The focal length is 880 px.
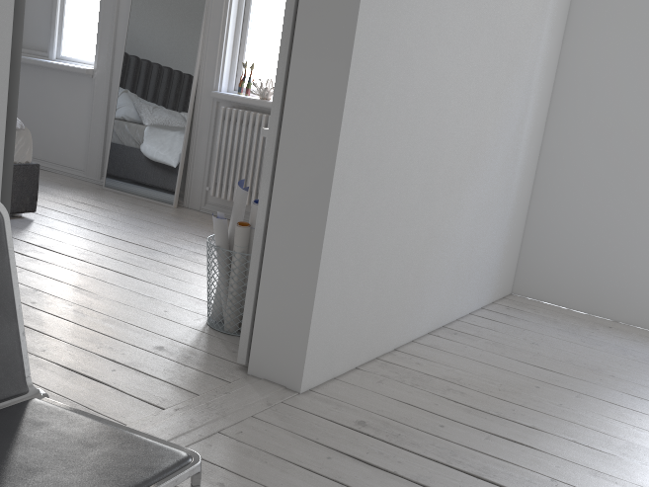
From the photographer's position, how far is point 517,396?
332cm

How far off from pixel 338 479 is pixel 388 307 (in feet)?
3.83

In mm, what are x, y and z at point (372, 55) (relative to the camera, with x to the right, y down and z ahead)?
(159, -618, 2900)

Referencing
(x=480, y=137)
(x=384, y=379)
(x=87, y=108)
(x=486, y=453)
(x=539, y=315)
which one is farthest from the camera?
(x=87, y=108)

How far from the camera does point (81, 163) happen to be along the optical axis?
6535 mm

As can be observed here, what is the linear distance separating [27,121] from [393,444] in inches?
198

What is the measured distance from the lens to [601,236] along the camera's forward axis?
15.4 ft

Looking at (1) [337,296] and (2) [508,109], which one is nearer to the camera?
(1) [337,296]

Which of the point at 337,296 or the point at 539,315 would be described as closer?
the point at 337,296

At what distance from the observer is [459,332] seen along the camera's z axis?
4.06m

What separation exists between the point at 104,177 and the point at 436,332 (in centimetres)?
336

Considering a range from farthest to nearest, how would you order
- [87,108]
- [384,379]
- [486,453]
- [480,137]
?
[87,108] > [480,137] > [384,379] > [486,453]

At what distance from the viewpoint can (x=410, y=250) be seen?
3.56m

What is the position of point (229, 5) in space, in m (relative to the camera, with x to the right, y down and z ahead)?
(-0.62, -1.55, 5.72)

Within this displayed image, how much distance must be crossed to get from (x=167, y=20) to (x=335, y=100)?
3.47 m

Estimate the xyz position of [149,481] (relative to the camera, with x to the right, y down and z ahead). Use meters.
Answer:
(-0.27, 0.36, 1.33)

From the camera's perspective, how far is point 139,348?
10.5 ft

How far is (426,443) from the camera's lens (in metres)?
2.77

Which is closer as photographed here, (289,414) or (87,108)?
(289,414)

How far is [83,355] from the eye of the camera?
10.0ft

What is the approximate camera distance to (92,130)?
642cm

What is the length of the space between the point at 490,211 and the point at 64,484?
10.8ft

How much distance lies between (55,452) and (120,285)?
8.58ft
